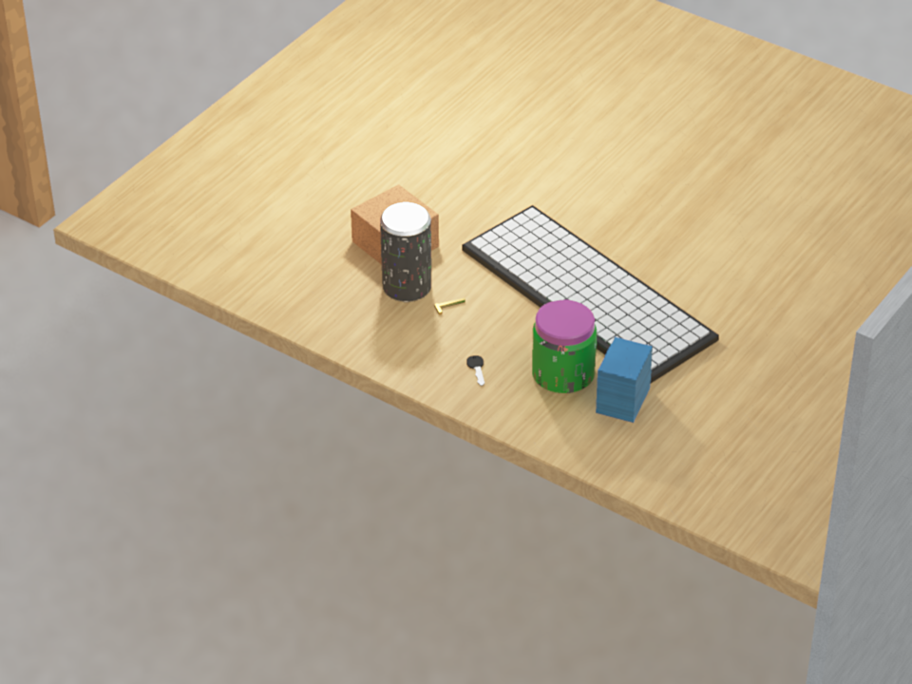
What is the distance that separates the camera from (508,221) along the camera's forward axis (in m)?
3.252

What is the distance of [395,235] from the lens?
10.090 ft

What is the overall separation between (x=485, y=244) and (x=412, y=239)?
168mm

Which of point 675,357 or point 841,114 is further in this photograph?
point 841,114

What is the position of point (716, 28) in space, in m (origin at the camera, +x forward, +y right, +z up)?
(3.619, 0.395, 0.476)

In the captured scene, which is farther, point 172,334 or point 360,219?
point 172,334

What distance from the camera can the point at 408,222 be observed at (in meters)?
3.086

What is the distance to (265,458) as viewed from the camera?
407.9 cm

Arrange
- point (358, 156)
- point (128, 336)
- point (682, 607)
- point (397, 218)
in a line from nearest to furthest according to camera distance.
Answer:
point (397, 218)
point (358, 156)
point (682, 607)
point (128, 336)

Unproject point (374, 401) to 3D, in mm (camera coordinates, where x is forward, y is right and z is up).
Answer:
(4183, -142, -104)

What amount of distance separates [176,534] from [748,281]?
1.214 metres

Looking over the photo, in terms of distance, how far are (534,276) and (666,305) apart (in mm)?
181

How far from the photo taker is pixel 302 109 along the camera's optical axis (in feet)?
11.393

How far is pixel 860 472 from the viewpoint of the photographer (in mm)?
2629

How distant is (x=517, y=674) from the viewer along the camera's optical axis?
12.214ft

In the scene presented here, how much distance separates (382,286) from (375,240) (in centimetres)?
6.7

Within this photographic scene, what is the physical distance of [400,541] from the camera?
393.3 cm
